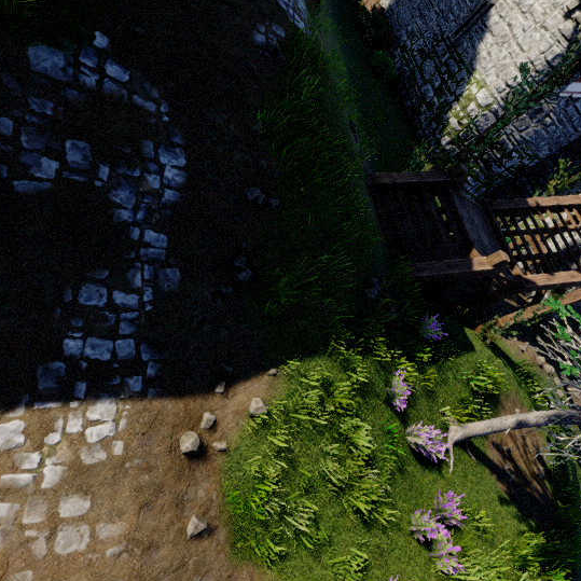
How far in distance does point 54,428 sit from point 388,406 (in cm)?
571

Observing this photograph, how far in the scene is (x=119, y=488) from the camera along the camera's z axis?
13.3 feet

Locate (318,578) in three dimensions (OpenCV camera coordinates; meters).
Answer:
(0.44, 4.53, 5.20)

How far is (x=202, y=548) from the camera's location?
4.41 meters

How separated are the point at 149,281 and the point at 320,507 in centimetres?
454

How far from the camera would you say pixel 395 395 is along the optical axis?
22.9 ft

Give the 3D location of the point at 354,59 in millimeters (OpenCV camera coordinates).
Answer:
(3269, -11829, 18456)

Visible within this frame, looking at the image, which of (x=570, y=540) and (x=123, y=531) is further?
(x=570, y=540)

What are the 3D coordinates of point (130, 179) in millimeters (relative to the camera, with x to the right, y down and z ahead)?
(-2276, -1569, 4972)

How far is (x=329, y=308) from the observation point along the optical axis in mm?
6450

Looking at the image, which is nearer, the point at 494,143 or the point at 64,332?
the point at 64,332

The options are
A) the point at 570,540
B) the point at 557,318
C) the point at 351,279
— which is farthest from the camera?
the point at 557,318

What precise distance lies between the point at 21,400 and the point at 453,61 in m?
23.2

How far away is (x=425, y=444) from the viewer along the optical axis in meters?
7.27

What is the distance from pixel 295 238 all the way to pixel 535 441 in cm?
998

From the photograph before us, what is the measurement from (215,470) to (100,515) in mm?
1541

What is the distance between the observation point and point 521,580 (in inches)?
277

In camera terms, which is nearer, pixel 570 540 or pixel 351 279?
pixel 351 279

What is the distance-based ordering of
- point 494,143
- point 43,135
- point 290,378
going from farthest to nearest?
point 494,143, point 290,378, point 43,135

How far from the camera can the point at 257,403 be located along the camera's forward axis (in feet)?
17.4

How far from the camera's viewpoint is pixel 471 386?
8897mm

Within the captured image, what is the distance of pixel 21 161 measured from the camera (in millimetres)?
4261

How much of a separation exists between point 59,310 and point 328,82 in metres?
7.33
